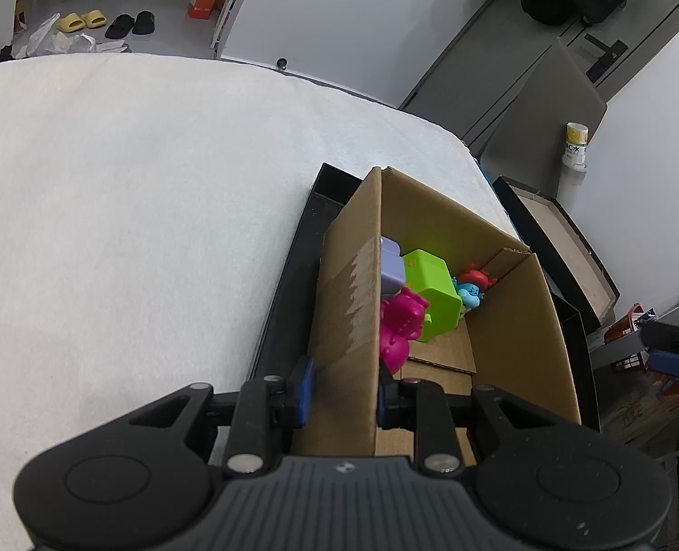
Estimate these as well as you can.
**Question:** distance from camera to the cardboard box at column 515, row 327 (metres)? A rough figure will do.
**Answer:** 0.23 m

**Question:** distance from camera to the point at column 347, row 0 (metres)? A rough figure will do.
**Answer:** 0.97 m

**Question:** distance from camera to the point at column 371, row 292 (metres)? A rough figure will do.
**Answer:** 0.14 m

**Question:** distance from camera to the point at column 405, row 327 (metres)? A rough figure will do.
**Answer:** 0.20 m

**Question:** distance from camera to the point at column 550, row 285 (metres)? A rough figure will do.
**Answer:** 0.49 m

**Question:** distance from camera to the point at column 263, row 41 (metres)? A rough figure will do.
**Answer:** 1.07 m

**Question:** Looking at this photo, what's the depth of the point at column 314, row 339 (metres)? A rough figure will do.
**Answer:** 0.19 m

